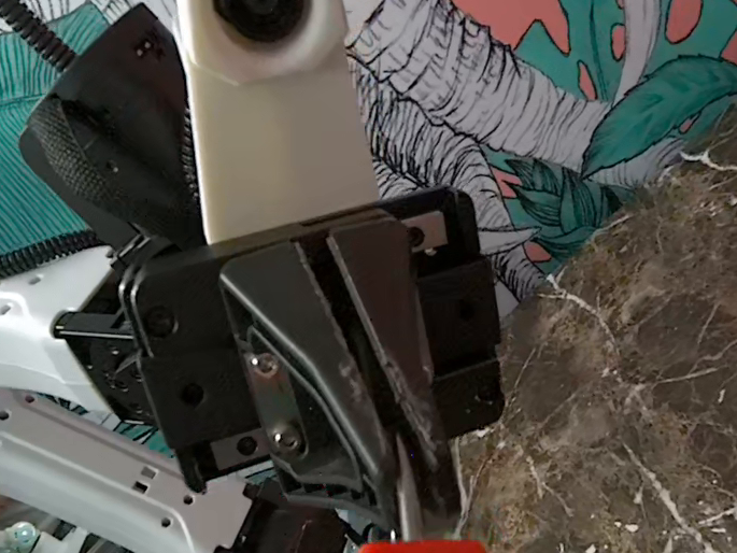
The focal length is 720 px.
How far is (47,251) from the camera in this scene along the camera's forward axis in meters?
0.382

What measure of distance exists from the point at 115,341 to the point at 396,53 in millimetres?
440

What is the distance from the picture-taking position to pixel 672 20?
669 mm

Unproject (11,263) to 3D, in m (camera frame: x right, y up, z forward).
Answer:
(-0.171, 0.004, 0.379)

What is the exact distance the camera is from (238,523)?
18.25 inches

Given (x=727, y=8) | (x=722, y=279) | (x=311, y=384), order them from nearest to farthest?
1. (x=311, y=384)
2. (x=722, y=279)
3. (x=727, y=8)

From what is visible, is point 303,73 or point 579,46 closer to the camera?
point 303,73

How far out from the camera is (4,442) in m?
0.444

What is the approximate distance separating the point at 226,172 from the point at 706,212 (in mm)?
482

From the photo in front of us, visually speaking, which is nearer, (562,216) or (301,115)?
(301,115)

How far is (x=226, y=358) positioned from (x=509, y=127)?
0.552 metres

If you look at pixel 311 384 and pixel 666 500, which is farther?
pixel 666 500

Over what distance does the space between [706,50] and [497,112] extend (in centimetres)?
20.6

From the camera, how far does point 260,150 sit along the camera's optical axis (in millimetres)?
195

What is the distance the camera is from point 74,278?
36.0cm

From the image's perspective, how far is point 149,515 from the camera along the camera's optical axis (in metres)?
0.447

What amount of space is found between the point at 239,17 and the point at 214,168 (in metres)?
0.039

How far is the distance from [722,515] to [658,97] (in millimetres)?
439

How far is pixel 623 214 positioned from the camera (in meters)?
0.665

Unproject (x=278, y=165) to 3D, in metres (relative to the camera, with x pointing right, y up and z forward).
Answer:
(-0.022, 0.026, 0.197)

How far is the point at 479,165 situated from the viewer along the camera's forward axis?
0.716 metres

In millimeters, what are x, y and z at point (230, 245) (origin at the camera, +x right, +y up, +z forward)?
(-35, 6, 198)

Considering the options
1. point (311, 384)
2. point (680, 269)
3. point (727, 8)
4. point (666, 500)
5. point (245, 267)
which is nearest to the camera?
point (311, 384)
